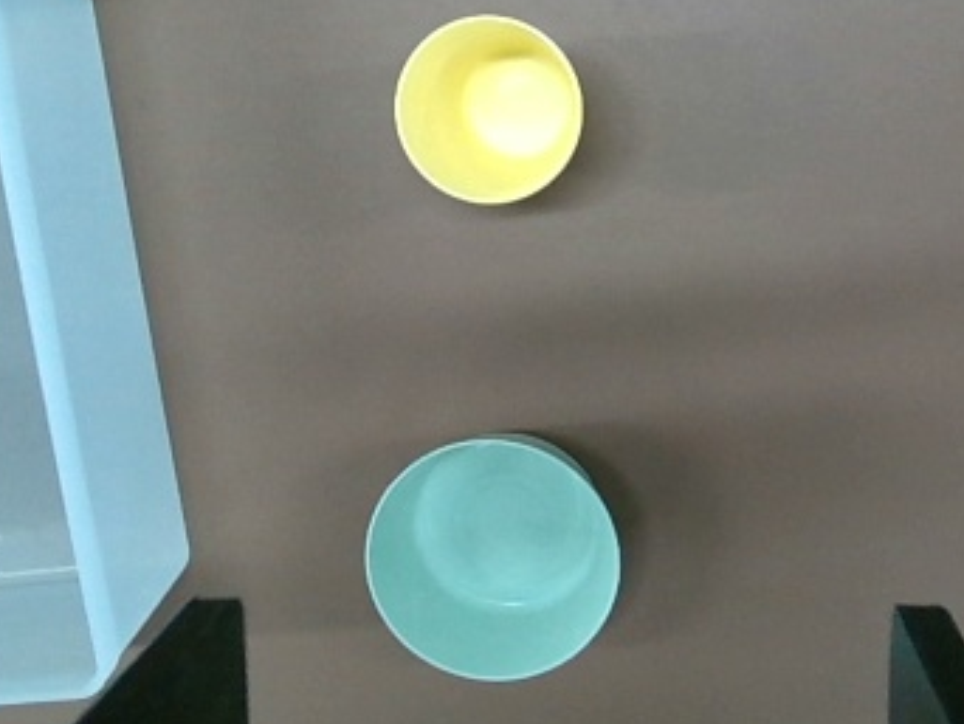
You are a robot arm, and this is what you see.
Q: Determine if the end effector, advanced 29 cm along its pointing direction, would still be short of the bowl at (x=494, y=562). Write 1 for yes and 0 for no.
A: 1
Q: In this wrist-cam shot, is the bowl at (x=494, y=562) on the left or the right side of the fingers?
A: Left for the bowl at (x=494, y=562).
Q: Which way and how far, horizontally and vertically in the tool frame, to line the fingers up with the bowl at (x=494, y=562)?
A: You'd move 6.6 cm to the left and 15.1 cm down.
